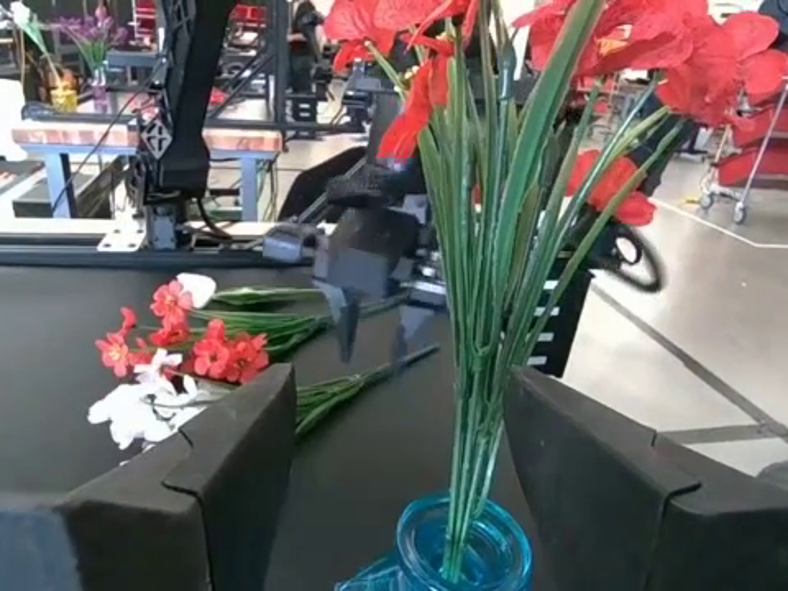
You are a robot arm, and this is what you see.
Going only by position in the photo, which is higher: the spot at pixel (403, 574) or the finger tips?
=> the finger tips
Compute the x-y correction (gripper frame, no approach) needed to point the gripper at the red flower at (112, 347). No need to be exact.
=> 8 in left, 5 in down
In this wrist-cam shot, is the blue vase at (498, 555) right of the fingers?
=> yes
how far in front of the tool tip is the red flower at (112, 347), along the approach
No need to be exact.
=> 11 in
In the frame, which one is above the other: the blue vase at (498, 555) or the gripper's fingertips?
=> the gripper's fingertips
